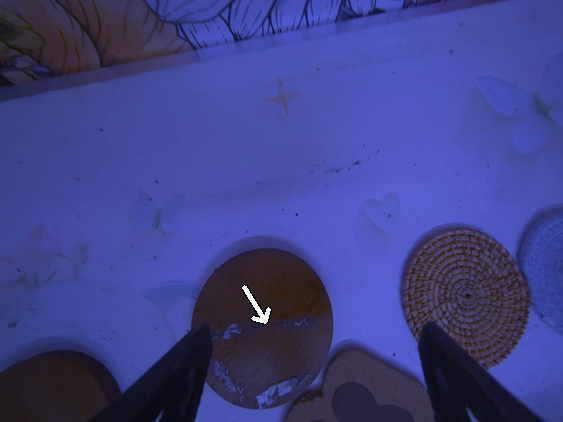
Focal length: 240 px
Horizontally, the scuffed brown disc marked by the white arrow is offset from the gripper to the left.
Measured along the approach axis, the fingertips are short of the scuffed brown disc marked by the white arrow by 6.6cm.
